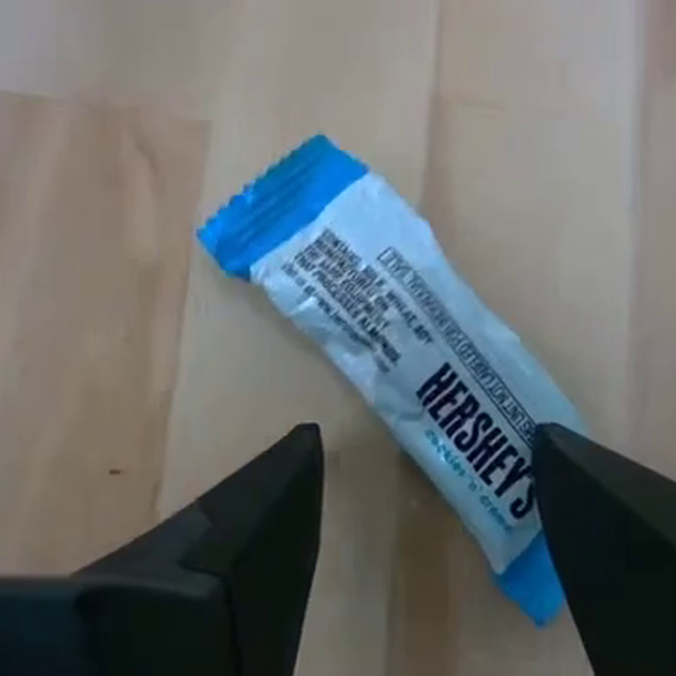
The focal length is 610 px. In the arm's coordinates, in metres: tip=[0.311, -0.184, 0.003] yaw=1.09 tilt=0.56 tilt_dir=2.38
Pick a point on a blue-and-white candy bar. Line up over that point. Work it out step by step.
Blue-and-white candy bar: pixel (399, 367)
Going straight down, the gripper lands at: (431, 450)
Gap right in the picture ≈ -0.007 m
Gap up in the picture ≈ 0.015 m
Picture right, in the arm's axes = (cos(yaw), sin(yaw)) = (cos(1.09), sin(1.09)) = (0.462, 0.887)
Picture up, in the arm's axes = (-sin(yaw), cos(yaw)) = (-0.887, 0.462)
Move = gap right × picture right + gap up × picture up = -0.007 × (0.462, 0.887) + 0.015 × (-0.887, 0.462) = (-0.017, 0.001) m
Goal = tip + move = (0.311, -0.184) + (-0.017, 0.001) = (0.294, -0.183) m
Length of the move = √((-0.017)² + 0.001²) = 0.017 m
Lined up to begin with (within 0.02 m)? 0.017 < 0.02, so yes
